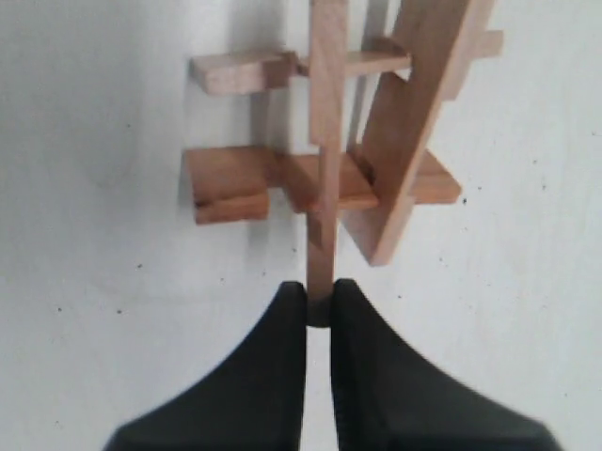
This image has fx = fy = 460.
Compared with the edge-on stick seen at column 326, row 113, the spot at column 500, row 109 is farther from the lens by 60 mm.
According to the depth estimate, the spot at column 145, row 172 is 127 mm from the camera.
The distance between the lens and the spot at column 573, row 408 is 254 mm.
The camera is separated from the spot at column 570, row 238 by 196 mm.
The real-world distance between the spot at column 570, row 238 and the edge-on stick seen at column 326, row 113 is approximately 150 mm.
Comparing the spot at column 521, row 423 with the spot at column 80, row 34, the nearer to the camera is the spot at column 521, row 423.
